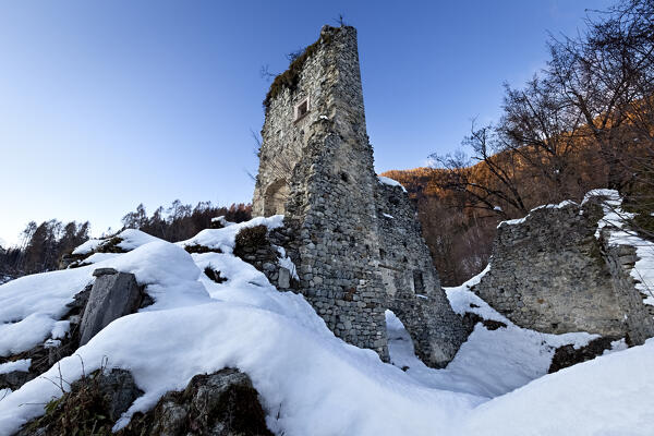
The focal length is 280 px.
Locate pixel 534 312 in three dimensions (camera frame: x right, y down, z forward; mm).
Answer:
(7006, 3181, 9406)

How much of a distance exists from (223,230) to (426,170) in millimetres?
16917

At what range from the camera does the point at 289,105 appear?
10.4 metres

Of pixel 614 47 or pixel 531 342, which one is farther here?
pixel 531 342

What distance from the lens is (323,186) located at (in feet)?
23.2

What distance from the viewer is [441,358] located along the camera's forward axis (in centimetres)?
871

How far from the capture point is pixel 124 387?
2.10 meters

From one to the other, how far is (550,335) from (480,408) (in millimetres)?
8951

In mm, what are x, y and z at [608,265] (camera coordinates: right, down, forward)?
(8315, 1399, 8227)

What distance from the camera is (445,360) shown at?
8781 mm

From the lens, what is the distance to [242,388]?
207 cm

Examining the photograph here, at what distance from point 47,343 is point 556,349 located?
38.2 ft

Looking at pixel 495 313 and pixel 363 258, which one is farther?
pixel 495 313

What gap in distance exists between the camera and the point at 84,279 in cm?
387

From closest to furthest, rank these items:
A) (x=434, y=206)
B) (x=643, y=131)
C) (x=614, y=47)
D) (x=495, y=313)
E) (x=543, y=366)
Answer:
(x=643, y=131) < (x=614, y=47) < (x=543, y=366) < (x=495, y=313) < (x=434, y=206)

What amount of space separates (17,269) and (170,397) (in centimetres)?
4403

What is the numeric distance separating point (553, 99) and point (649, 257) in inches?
175

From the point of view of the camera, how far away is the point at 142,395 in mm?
2125

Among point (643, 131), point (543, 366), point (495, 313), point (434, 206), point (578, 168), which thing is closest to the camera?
point (643, 131)

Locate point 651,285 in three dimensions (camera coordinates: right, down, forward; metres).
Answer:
(6.61, 1.37, 5.68)

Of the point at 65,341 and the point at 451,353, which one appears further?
the point at 451,353

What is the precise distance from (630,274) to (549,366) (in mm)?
3498

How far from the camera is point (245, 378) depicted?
7.05ft
